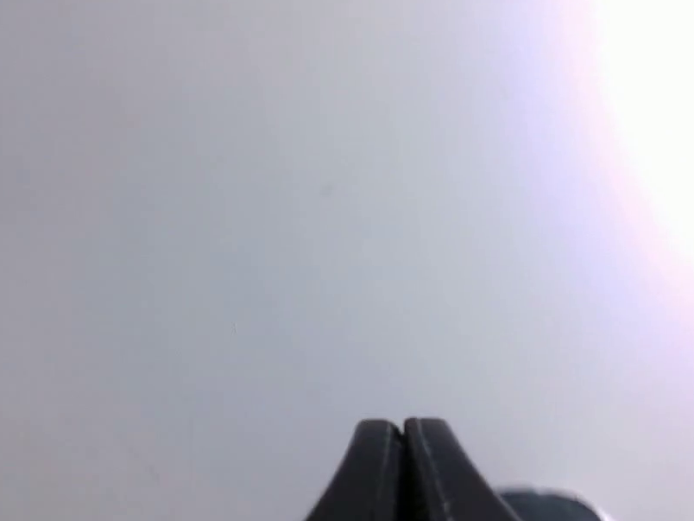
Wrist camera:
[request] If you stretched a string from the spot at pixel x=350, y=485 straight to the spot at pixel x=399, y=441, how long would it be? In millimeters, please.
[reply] 16 mm
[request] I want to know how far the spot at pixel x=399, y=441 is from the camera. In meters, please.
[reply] 0.107 m
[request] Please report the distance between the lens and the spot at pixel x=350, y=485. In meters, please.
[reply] 0.093 m
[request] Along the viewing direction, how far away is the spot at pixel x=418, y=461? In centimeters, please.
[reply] 9.9 cm
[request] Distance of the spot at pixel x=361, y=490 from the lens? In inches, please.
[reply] 3.6 in
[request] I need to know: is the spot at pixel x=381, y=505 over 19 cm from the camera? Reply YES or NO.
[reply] NO
